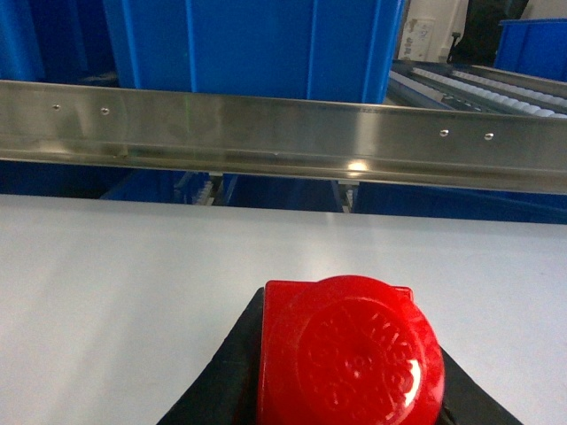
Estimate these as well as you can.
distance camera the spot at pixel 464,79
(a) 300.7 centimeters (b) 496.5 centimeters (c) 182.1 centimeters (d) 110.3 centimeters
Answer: d
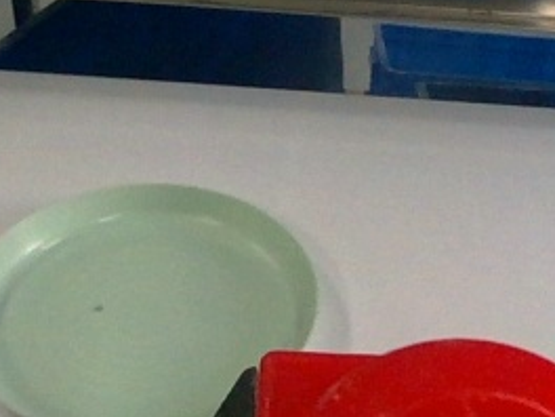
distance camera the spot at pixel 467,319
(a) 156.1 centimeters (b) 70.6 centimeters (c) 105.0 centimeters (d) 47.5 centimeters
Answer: d
